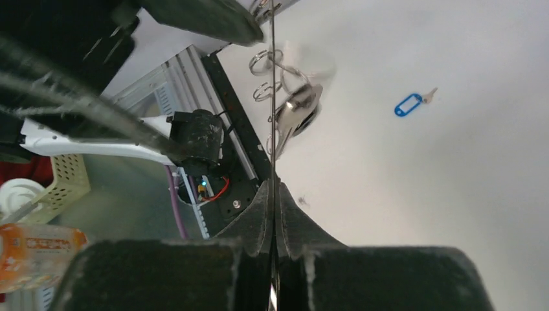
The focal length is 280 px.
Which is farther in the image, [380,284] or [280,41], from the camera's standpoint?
[280,41]

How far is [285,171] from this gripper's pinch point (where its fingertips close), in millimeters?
336

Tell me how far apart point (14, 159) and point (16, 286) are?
20.7cm

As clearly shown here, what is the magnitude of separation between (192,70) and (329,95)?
1.041ft

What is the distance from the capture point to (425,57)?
1.552ft

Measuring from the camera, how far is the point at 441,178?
41.0 centimetres

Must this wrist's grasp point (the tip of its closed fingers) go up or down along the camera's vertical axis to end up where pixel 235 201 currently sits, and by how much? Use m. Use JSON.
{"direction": "down", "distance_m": 0.063}

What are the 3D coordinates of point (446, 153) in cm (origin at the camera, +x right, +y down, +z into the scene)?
(25.6, -0.4, 41.8)

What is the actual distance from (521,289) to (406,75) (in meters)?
0.340

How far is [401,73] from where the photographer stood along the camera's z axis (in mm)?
477

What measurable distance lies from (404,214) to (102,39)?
0.413m

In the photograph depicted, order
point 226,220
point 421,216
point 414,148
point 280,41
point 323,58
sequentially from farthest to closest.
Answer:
1. point 280,41
2. point 323,58
3. point 226,220
4. point 414,148
5. point 421,216

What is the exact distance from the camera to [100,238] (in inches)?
21.52

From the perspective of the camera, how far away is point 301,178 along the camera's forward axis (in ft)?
1.552

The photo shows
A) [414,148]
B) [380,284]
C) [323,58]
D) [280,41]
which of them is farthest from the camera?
[280,41]

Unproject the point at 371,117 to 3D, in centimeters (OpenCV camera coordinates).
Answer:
(16.0, -6.4, 46.9)

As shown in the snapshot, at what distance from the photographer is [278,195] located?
119mm

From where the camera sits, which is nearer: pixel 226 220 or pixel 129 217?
pixel 226 220

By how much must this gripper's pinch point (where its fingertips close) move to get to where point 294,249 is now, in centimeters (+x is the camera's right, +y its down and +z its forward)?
(0.6, 0.5, -8.3)

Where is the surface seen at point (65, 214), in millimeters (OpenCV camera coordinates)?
(-454, 127, 592)

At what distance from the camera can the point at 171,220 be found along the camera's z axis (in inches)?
20.18

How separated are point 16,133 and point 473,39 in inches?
27.60

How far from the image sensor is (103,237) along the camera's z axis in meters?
0.545

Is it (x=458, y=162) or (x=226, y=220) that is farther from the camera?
(x=226, y=220)

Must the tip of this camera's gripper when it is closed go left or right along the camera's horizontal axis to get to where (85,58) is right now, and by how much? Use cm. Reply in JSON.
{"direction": "left", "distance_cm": 9.1}

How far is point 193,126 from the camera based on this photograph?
39.7 centimetres

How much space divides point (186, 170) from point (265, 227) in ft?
1.163
